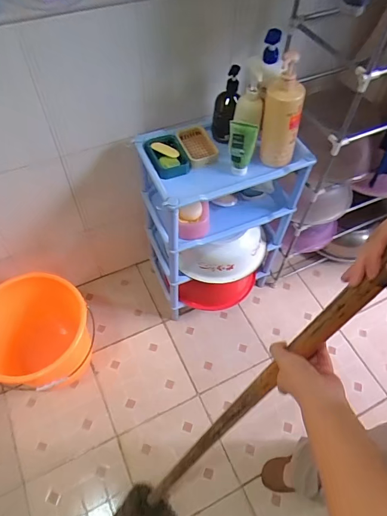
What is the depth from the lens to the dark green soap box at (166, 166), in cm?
93.2
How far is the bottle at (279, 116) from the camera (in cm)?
84.4
